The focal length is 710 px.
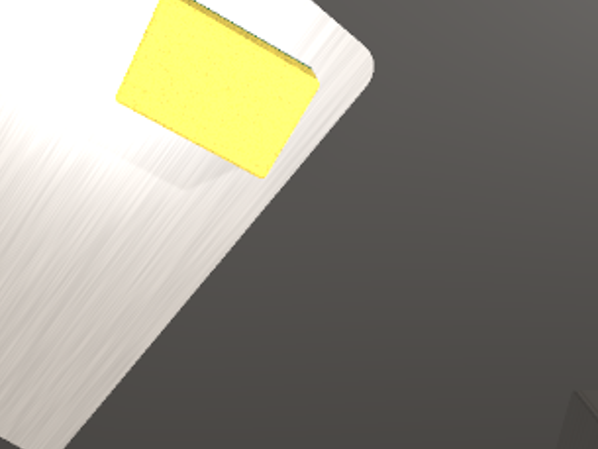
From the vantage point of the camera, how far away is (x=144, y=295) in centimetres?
43.0

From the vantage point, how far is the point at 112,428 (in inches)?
18.43

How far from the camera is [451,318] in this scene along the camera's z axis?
45.7 cm

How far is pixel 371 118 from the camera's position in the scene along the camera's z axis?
15.91 inches

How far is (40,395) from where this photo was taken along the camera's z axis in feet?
1.481

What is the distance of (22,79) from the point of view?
0.376 meters

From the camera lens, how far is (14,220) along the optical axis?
404 mm

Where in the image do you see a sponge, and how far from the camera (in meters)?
(216, 83), 0.351 meters

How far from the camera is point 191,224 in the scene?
416 millimetres
